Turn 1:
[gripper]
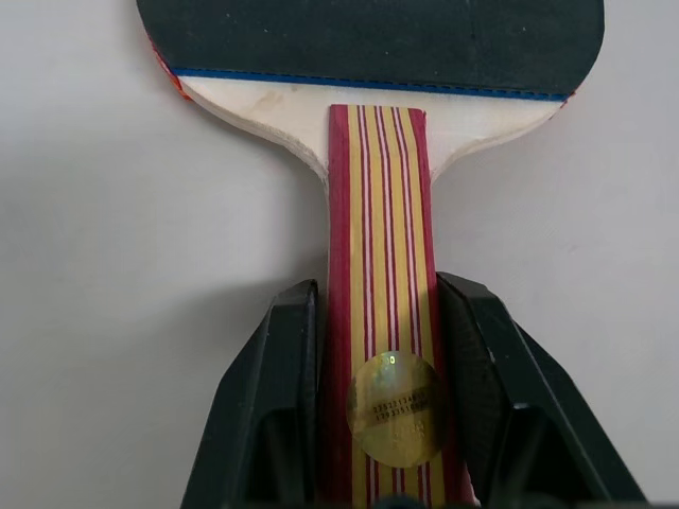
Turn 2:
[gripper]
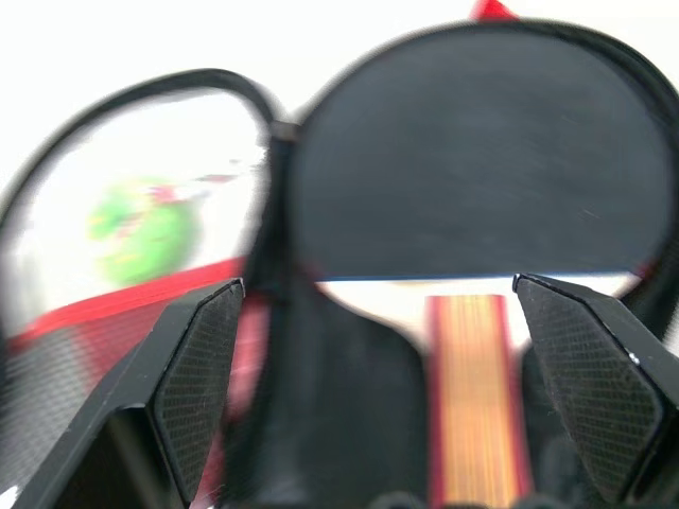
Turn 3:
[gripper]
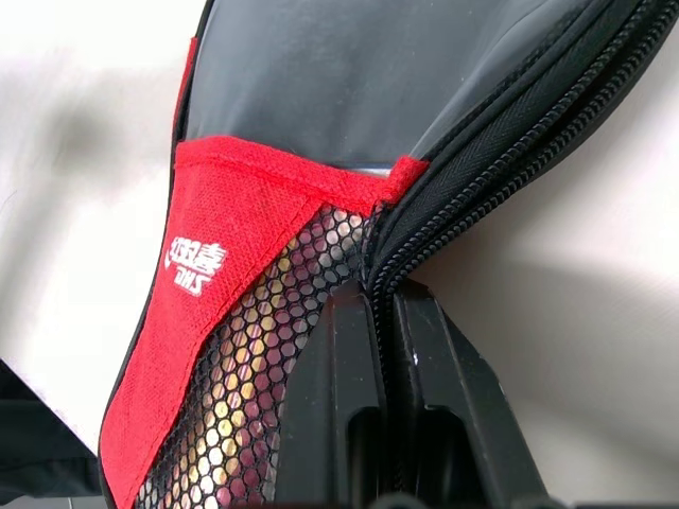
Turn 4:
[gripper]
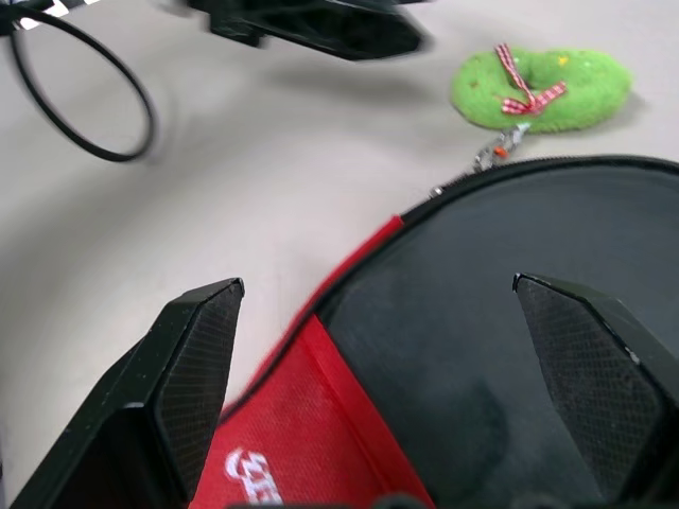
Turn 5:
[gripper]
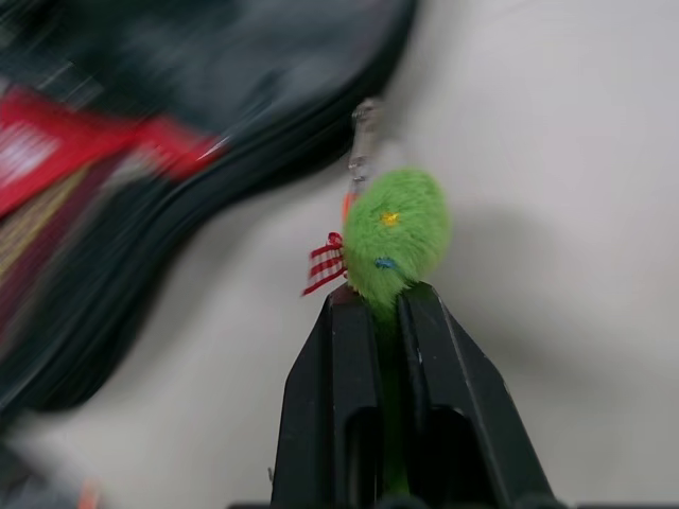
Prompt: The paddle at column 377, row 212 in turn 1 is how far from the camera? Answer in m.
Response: 0.091m.

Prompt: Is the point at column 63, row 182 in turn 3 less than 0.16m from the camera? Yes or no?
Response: No.

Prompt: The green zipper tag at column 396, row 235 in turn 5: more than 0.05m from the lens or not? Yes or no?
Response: Yes.

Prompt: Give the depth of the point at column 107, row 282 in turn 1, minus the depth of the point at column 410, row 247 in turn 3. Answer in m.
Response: 0.025m.

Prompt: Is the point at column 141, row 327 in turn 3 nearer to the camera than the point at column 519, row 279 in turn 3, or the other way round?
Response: The point at column 519, row 279 in turn 3.

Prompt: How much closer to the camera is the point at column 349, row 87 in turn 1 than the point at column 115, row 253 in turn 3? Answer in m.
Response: 0.109m.

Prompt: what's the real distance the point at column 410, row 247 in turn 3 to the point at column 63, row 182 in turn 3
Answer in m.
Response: 0.270m.

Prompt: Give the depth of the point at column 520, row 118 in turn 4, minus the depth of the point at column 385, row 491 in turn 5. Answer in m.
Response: 0.140m.

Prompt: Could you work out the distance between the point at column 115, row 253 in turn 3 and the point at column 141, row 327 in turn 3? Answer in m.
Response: 0.068m.

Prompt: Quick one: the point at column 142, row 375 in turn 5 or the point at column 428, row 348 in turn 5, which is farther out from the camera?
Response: The point at column 142, row 375 in turn 5.

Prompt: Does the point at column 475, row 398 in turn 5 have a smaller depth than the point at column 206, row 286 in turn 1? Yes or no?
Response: Yes.

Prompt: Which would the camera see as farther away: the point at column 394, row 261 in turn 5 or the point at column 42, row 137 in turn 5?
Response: The point at column 42, row 137 in turn 5.

